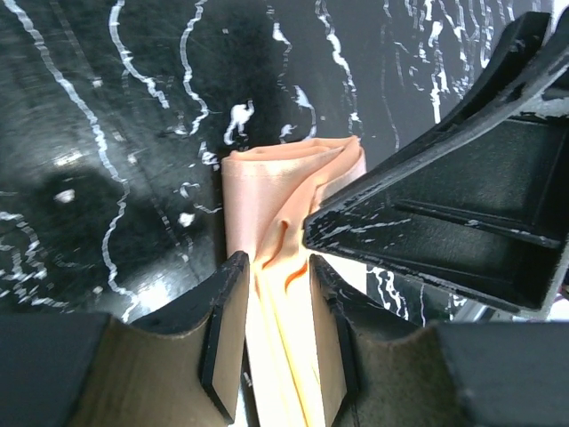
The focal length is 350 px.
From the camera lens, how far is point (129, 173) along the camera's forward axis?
140 mm

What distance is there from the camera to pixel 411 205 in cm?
11.9

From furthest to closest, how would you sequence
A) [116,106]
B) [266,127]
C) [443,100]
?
[443,100]
[266,127]
[116,106]

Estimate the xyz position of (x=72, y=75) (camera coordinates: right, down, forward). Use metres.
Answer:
(-0.076, -0.050, 0.122)

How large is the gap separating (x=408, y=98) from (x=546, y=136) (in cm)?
16.2

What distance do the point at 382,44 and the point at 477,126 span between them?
5.82 inches

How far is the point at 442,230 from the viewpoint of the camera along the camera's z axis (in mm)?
119

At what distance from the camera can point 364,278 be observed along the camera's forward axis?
213mm

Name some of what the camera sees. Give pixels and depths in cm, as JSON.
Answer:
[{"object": "fabric", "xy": [276, 188], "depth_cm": 15.8}]

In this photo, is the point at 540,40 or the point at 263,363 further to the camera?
the point at 263,363

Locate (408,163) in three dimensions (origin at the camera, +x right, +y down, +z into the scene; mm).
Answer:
(42, -18, 118)

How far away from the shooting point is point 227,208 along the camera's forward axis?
165mm

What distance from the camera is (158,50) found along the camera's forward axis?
139 millimetres

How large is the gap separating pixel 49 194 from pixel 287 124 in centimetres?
11.4

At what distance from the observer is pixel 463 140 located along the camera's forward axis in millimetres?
107

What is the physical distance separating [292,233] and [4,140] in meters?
0.11

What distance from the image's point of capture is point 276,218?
159 mm

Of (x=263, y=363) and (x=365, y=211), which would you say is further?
(x=263, y=363)
